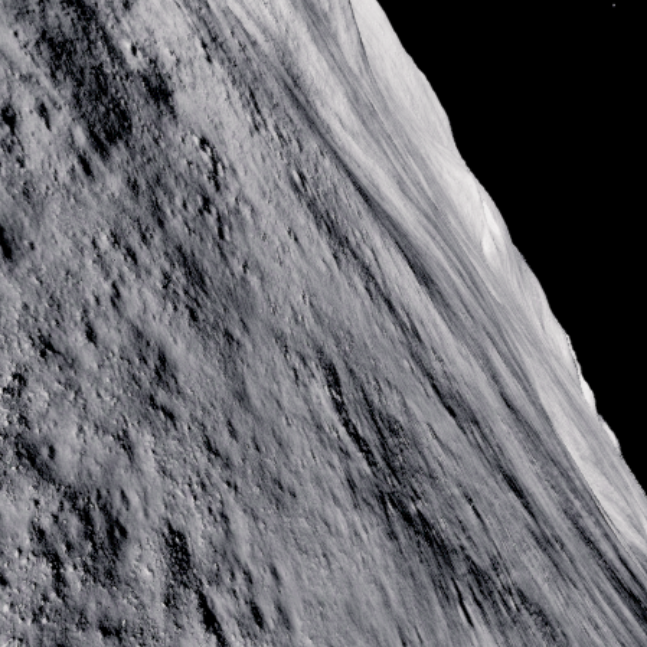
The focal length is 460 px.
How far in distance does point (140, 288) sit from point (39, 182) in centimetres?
332

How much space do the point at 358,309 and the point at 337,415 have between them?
1004 centimetres

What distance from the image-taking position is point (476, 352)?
5534cm

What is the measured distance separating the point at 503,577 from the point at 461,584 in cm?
520

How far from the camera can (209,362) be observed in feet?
40.5

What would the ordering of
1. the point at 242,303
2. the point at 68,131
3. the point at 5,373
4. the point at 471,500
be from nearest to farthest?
1. the point at 5,373
2. the point at 68,131
3. the point at 242,303
4. the point at 471,500

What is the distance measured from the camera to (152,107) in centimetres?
1698

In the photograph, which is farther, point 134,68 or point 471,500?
point 471,500

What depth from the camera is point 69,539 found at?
707 centimetres

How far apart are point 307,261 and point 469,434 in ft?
55.7

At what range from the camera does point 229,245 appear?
16729mm

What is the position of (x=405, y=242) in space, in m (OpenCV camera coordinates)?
(10.60, -10.70, 60.12)

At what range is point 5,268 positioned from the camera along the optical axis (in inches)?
334

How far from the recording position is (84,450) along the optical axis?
7986 millimetres

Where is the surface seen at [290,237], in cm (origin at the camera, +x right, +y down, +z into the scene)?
(-167, -432, 2251)

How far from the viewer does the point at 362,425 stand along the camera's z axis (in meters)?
18.0

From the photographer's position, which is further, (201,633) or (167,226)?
(167,226)

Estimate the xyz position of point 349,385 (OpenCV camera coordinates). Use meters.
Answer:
(1.03, 2.50, 19.21)

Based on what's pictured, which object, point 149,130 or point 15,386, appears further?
point 149,130

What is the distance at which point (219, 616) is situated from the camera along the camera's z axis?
8478mm

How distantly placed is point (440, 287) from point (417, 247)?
12.9 meters

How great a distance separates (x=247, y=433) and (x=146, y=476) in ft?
11.5

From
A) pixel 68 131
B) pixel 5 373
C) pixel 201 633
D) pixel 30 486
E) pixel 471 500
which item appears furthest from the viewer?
pixel 471 500
